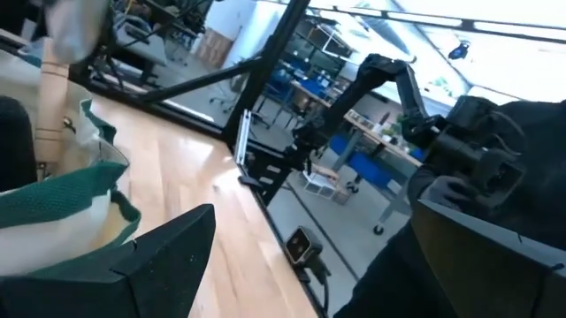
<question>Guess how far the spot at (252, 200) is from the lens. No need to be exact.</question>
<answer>55 centimeters</answer>
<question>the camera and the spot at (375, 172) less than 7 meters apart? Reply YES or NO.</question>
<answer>YES</answer>
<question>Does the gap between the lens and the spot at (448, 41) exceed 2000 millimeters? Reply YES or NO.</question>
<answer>YES</answer>
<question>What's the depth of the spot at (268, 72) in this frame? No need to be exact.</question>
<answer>71 centimeters</answer>
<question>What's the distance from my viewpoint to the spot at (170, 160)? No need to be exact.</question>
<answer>51 centimeters</answer>
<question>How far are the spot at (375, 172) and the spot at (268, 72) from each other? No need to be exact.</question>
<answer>307 centimeters</answer>
